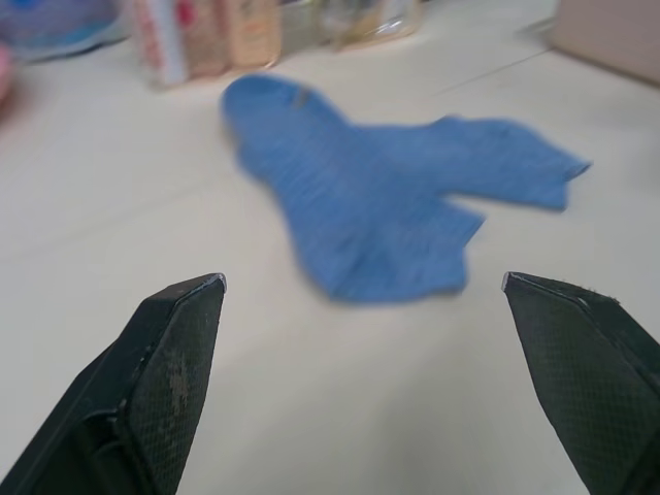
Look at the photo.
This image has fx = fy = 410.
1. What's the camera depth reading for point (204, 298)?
The depth at point (204, 298) is 8.6 cm.
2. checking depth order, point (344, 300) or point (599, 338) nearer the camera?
Looking at point (344, 300) and point (599, 338), the camera sits closer to point (599, 338).
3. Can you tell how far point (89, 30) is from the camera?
The depth at point (89, 30) is 38.6 cm.
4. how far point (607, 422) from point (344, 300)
Measured point to point, point (607, 422) and point (344, 300) are 12.1 cm apart.
